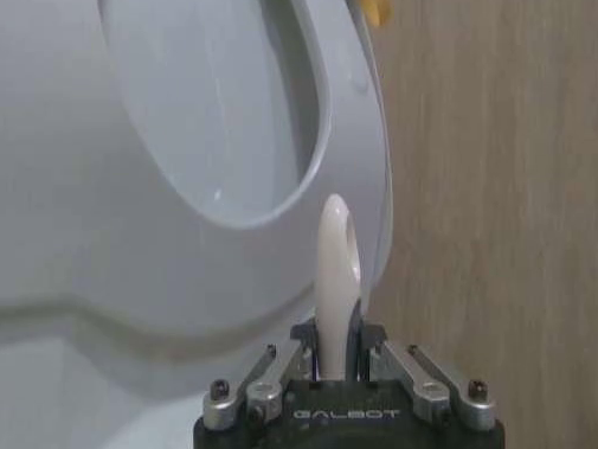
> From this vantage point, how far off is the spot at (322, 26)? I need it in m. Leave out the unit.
0.390
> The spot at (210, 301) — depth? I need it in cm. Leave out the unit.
31.0
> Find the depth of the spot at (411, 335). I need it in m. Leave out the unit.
0.696
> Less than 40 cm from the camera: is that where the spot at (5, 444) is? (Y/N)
Y.
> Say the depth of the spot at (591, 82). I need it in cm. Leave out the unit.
51.0
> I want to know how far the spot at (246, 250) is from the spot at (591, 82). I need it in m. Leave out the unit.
0.523
